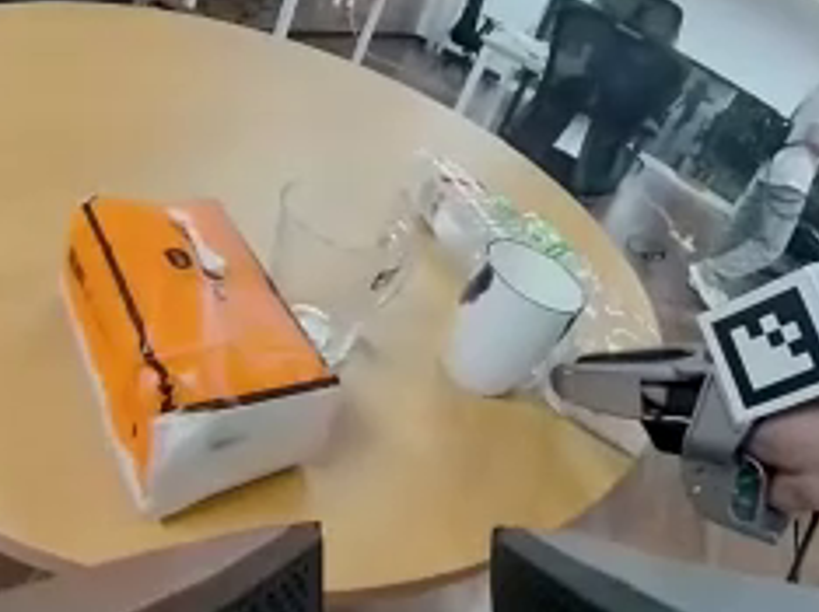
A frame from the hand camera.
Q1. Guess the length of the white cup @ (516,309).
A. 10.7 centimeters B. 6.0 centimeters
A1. A. 10.7 centimeters

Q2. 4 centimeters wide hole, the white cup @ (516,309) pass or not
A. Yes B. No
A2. B. No

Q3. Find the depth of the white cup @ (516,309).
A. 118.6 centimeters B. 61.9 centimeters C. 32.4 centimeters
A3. C. 32.4 centimeters

